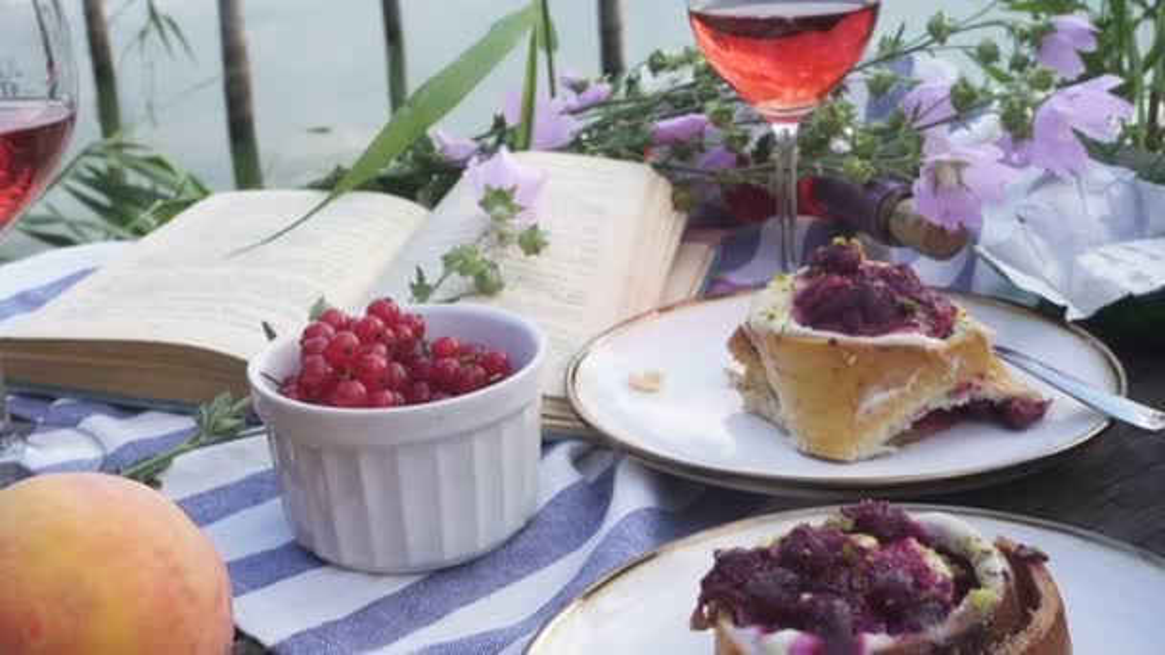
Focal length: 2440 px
The depth of the ribbed ramekin at x=409, y=458 is 30.9 inches.
From where the picture was taken, the green sprig of herb at x=204, y=435 is about 32.8 inches away.
The z-distance from the camera to the white dinner plate at x=767, y=454 is 32.2 inches.
The segment joining the book page at x=573, y=253 and the white dinner plate at x=767, y=454 has a length of 7.8 inches.
The real-world distance between the ribbed ramekin at x=409, y=458 and the green sprig of herb at x=204, y=435 is approximately 3.5 inches.
